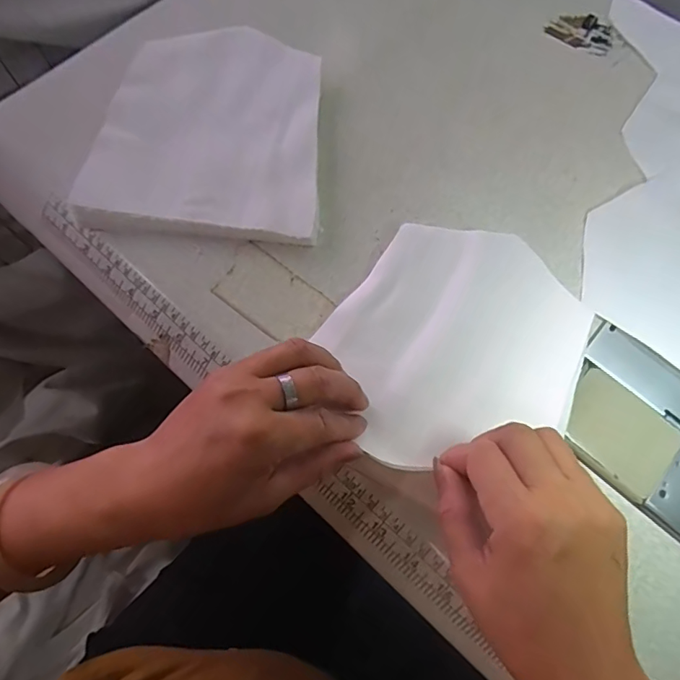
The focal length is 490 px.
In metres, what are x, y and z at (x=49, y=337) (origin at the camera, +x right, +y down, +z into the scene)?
(-0.395, -0.003, 0.668)

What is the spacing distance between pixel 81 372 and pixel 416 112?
0.512 m

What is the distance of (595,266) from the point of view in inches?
13.94

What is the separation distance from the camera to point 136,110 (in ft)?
1.238

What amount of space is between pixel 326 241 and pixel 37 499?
23.6 cm

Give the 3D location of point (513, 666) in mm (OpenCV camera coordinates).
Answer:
(77, 145, 219)

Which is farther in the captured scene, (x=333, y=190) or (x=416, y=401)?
(x=333, y=190)

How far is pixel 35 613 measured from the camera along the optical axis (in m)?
0.492

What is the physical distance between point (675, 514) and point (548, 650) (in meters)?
0.144

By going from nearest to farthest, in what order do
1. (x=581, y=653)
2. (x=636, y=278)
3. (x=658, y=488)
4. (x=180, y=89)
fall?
(x=581, y=653), (x=658, y=488), (x=636, y=278), (x=180, y=89)

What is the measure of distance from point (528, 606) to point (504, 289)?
19.6 cm

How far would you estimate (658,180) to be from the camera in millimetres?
375

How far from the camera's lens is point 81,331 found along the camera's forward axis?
696mm

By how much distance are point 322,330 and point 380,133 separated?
6.77 inches

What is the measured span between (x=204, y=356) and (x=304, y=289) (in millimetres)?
82

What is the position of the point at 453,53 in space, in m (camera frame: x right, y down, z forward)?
(0.097, -0.244, 0.418)

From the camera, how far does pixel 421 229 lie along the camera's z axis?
35.6cm

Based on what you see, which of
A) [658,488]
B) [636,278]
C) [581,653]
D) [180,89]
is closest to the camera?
[581,653]

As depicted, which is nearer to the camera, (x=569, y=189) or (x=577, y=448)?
(x=577, y=448)

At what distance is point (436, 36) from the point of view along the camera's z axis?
423mm

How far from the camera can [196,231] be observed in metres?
0.342

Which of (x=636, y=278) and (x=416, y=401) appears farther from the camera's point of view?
(x=636, y=278)

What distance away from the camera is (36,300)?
64.4 centimetres
